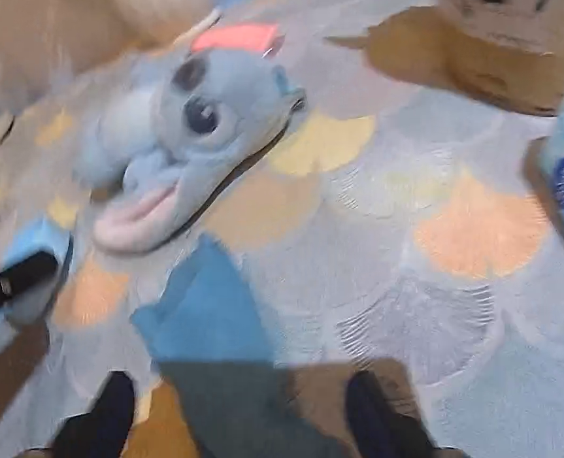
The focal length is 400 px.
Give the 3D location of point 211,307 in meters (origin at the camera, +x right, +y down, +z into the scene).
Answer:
(-0.027, 0.031, 0.154)

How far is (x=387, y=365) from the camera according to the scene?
0.120 metres

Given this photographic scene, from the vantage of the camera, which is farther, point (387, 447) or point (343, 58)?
point (343, 58)

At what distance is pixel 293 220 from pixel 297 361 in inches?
2.37

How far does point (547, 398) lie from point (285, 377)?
0.088 metres

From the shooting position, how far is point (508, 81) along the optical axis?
0.492 ft

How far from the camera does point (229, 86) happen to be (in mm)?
175

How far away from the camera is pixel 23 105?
1.522ft

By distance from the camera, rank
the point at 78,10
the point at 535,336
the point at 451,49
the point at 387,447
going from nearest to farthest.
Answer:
the point at 387,447
the point at 535,336
the point at 451,49
the point at 78,10

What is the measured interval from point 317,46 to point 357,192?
13.1 centimetres

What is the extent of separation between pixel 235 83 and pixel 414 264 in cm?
11.1

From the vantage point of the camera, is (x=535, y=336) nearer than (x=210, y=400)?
Yes

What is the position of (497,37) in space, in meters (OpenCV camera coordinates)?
(0.091, -0.081, 0.137)

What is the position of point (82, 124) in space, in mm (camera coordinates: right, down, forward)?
(-167, -94, 308)

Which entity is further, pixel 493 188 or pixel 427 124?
pixel 427 124

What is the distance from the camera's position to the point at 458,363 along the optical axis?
112 mm

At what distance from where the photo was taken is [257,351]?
0.138 meters

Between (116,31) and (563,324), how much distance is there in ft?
1.612

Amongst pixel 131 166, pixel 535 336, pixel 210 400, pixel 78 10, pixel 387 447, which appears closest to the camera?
pixel 387 447

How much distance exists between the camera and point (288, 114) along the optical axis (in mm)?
196

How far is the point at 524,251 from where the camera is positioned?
124 mm

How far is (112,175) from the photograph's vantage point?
0.701 ft

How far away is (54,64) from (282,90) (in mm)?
403
